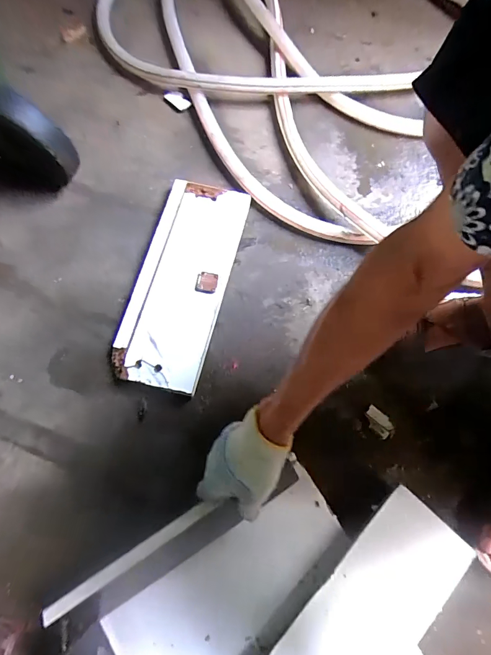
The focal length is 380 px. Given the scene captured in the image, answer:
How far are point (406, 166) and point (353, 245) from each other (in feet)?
0.726

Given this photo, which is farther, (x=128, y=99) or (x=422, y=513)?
(x=128, y=99)

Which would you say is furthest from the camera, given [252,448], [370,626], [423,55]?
[423,55]

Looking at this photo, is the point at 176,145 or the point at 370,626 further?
the point at 176,145

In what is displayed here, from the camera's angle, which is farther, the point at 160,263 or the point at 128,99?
the point at 128,99

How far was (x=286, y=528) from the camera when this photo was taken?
544 mm

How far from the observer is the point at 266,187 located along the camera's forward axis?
73.0cm

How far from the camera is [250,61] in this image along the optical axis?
94.9 cm

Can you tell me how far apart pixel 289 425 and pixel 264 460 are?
2.17 inches

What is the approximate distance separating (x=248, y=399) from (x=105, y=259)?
0.362 meters

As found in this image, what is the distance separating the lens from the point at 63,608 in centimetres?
45.7

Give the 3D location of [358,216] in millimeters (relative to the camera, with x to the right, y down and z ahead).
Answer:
(203, -200, 680)

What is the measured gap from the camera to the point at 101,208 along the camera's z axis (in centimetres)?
73.9

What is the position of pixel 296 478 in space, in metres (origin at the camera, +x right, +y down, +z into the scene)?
(0.073, 0.217, 0.546)

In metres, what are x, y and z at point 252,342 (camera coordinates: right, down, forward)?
(0.011, 0.025, 0.648)

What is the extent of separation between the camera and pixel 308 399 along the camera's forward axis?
42.0cm

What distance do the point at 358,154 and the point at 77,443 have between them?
0.747 meters

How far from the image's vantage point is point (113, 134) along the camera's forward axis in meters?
0.786

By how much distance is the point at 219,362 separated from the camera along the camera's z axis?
638 millimetres

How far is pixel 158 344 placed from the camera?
62.7 cm

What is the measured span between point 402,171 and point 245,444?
0.630 m

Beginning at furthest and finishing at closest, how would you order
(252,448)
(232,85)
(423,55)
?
1. (423,55)
2. (232,85)
3. (252,448)

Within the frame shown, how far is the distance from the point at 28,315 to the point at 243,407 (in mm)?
406
